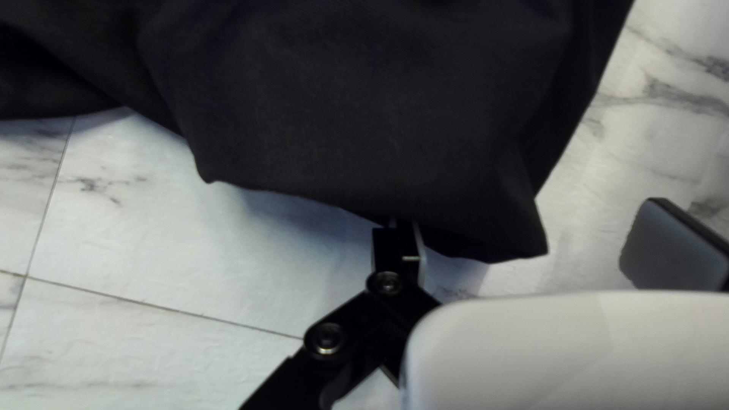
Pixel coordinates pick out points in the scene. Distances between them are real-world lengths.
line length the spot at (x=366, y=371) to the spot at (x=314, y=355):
0.018 metres.
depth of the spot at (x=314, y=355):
0.089 metres.
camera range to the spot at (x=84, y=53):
0.121 metres.
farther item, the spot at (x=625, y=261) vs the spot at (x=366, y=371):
The spot at (x=625, y=261).
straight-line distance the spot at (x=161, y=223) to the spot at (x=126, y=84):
0.054 metres.
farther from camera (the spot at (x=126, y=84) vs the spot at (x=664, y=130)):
The spot at (x=664, y=130).
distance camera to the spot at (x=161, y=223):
0.157 metres.
